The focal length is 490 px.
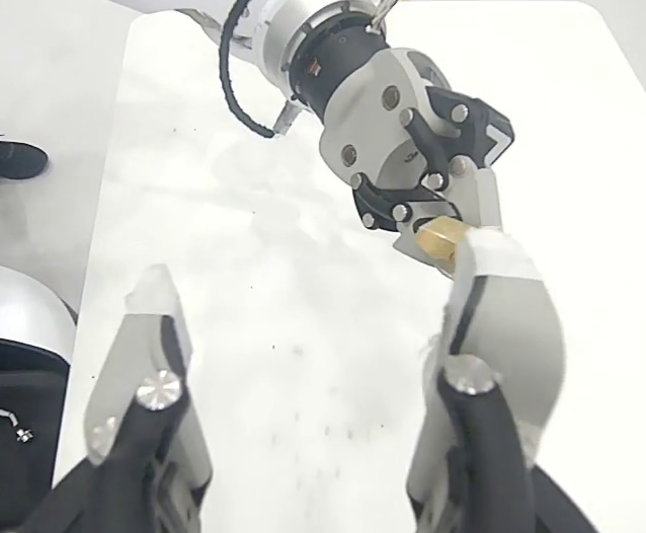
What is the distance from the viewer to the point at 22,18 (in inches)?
63.81

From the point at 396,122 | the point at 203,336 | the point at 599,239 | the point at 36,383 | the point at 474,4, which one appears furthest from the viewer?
the point at 36,383

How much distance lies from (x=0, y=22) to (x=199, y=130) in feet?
5.51

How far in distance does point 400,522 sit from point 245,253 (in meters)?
0.24

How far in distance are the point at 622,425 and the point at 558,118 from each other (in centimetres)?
32.0

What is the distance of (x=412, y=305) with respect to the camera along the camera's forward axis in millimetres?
406

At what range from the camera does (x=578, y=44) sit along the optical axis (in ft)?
1.93

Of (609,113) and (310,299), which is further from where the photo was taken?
(609,113)

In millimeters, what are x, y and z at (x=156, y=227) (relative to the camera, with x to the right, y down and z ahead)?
(-148, -36, 429)

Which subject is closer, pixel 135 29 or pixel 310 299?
pixel 310 299

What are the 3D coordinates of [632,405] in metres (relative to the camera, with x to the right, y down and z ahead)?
(0.238, 0.106, 0.377)

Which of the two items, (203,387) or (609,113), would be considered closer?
(203,387)

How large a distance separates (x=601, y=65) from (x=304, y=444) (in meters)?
0.55

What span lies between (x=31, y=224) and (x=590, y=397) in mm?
1318

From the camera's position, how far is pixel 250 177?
1.517 ft

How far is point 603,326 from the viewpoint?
16.08 inches

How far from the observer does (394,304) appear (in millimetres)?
406

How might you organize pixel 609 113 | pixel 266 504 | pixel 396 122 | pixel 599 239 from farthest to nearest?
1. pixel 609 113
2. pixel 599 239
3. pixel 266 504
4. pixel 396 122

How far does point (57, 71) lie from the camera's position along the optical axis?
1.52 m

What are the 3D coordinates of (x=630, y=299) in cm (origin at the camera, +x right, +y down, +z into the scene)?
(26.5, 2.8, 42.4)

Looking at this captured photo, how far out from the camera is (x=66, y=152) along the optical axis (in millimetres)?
1361

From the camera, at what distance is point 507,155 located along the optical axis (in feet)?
1.62
